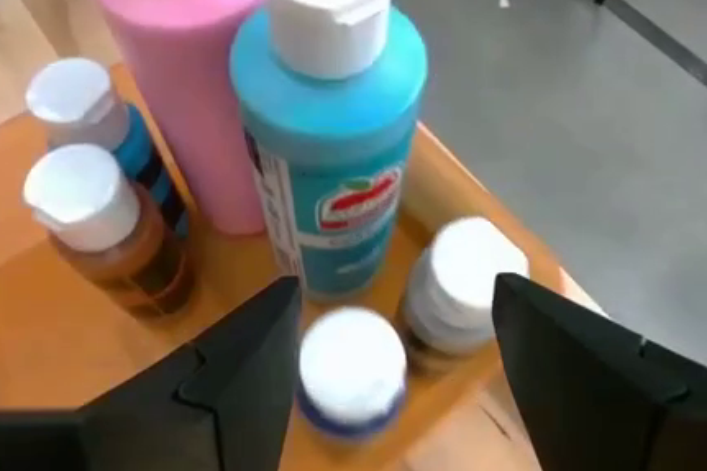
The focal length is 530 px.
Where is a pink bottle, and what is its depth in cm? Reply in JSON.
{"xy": [191, 54], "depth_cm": 14.3}
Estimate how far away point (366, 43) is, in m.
0.12
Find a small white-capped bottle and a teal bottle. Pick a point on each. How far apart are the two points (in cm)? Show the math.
Small white-capped bottle: at (350, 371), depth ≈ 13.1 cm
Teal bottle: at (333, 120), depth ≈ 12.3 cm
Gap in the image plane ≈ 6.1 cm
Depth gap = 13.1 − 12.3 = 0.8 cm
Total distance = √(gap in the image plane² + depth gap²) = √(6.1² + 0.8²) = 6.2 cm
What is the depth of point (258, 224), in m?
0.24
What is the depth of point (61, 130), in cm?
16.6
